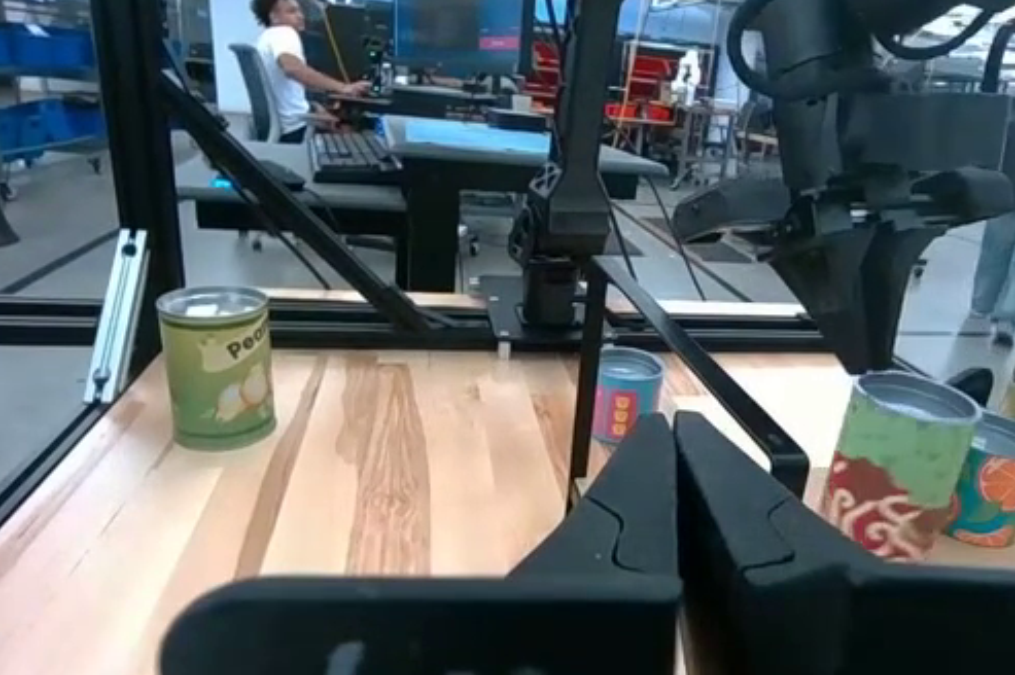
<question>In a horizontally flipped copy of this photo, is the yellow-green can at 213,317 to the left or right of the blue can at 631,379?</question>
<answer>right</answer>
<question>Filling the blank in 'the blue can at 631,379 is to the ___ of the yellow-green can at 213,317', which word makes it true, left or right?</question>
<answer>right</answer>
